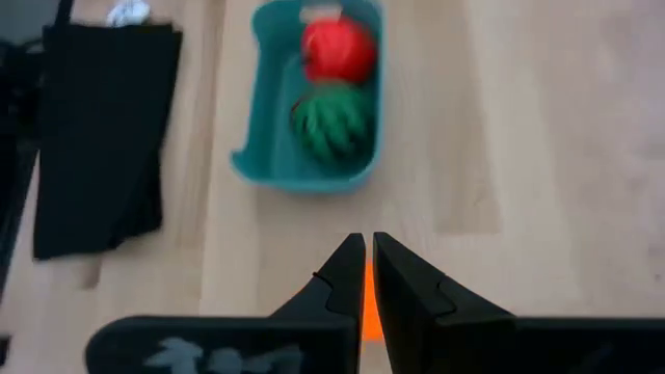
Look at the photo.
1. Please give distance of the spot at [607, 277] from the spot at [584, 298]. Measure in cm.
2.2 cm
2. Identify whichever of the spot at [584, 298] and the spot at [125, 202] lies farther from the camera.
the spot at [125, 202]
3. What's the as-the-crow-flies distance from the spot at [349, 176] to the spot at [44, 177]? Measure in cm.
27.4 cm
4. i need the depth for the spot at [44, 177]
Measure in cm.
29.8 cm
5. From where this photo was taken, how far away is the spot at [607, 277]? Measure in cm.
23.0 cm
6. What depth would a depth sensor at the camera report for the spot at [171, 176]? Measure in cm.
29.9 cm
